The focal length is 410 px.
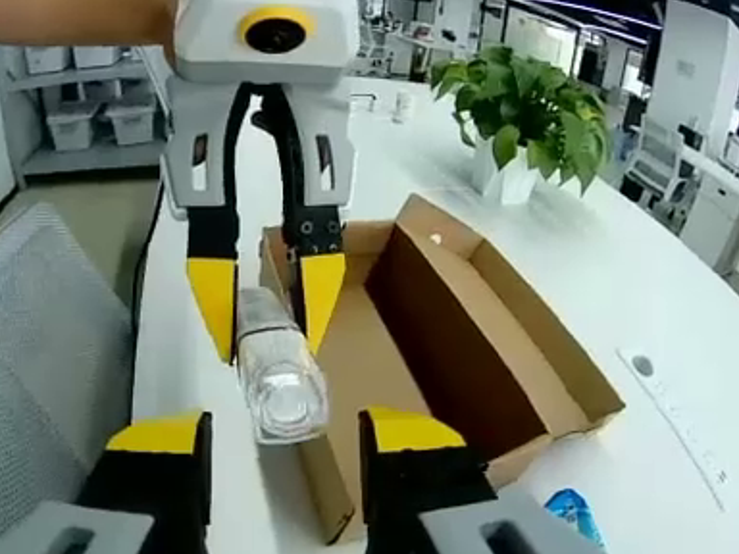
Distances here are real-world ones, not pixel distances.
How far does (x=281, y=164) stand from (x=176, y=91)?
0.06 meters

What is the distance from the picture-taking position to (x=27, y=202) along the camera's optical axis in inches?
68.24

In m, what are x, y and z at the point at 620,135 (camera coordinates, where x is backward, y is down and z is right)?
(-4.086, -1.577, 3.199)

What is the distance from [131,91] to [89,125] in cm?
63.6

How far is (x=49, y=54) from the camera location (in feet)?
5.04

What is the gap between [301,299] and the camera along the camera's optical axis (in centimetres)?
17.6

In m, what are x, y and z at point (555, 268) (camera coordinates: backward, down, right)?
(-0.618, -0.007, 0.308)

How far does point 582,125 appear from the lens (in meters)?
0.60

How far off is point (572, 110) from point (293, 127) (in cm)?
65.3

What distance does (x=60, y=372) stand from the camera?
0.818ft

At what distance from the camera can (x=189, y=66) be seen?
5.37 inches

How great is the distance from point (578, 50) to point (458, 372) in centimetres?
664.1

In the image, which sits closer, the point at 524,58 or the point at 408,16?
the point at 524,58

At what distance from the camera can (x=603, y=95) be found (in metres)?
4.86

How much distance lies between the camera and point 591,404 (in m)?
0.37

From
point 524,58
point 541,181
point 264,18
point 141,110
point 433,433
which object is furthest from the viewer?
point 141,110

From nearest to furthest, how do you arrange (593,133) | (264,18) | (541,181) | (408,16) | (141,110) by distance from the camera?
(264,18)
(593,133)
(541,181)
(141,110)
(408,16)

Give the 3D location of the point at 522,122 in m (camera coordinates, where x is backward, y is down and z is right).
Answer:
(-0.643, -0.260, 0.281)

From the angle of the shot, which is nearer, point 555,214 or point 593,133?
point 593,133

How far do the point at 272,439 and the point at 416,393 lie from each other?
27.1 centimetres

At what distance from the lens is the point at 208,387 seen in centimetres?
33.6

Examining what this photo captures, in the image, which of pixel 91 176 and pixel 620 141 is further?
pixel 620 141

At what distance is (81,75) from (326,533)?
2470 mm
